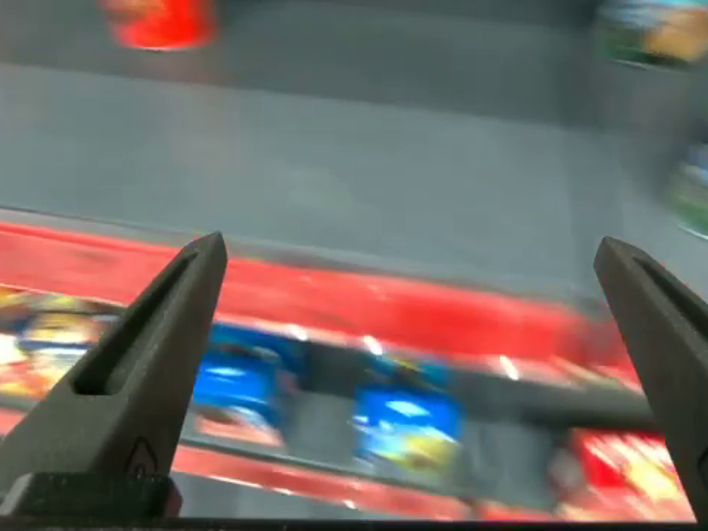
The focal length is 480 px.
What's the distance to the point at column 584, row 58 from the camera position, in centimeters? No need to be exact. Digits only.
41

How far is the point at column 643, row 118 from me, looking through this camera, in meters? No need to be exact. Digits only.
0.36

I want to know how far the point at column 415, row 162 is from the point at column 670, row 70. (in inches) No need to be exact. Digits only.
10

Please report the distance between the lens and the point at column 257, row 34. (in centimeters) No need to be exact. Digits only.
42

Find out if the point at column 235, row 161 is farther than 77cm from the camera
no

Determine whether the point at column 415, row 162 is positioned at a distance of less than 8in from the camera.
no

